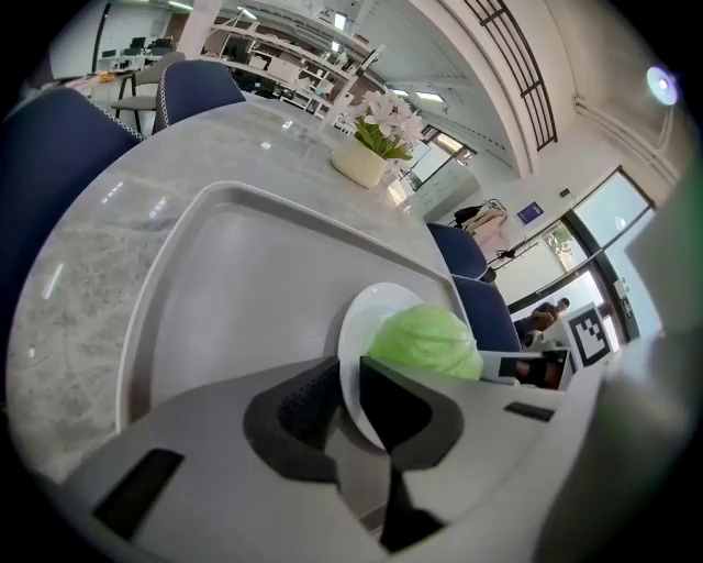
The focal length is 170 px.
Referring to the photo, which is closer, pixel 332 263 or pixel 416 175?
pixel 332 263

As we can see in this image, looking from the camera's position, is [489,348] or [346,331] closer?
[346,331]

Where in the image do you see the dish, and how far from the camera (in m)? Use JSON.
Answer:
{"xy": [360, 321], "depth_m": 0.131}

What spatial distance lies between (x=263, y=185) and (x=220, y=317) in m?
0.166

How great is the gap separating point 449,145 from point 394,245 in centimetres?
592.2

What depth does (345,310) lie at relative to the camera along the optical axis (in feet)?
0.454

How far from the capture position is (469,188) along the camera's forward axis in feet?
9.618

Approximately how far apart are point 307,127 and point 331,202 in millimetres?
406

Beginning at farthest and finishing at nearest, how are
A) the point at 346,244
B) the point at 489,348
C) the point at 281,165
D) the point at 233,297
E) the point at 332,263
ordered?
the point at 489,348
the point at 281,165
the point at 346,244
the point at 332,263
the point at 233,297

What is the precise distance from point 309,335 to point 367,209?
0.890 ft

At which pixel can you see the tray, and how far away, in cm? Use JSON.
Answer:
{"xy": [220, 276], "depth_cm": 9.3}

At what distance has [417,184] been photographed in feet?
14.325

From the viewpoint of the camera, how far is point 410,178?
15.226 feet

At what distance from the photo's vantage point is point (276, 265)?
0.122 metres

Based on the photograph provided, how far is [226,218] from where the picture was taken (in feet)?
0.368

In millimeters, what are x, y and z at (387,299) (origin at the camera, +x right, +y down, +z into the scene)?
(33, 19, 146)

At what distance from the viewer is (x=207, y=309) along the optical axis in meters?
0.081

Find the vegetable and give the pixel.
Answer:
(427, 340)

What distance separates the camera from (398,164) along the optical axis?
1.304ft

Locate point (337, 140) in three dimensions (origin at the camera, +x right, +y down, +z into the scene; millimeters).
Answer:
(-43, -496, 495)
